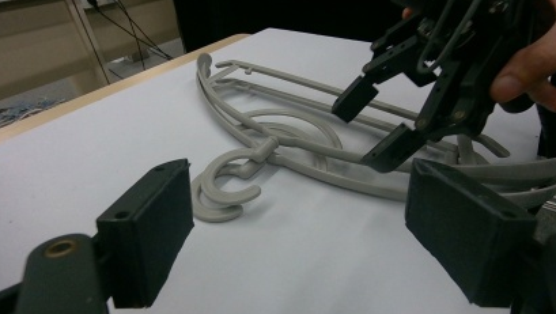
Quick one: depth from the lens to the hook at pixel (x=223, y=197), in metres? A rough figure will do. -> approximately 0.24 metres
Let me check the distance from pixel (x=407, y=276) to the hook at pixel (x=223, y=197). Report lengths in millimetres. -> approximately 143 millimetres
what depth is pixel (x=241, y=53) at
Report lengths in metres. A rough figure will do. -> approximately 0.53 metres
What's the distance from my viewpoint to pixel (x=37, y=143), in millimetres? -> approximately 338 millimetres
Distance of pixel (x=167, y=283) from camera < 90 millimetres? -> no
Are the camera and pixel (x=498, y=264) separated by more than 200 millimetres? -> no
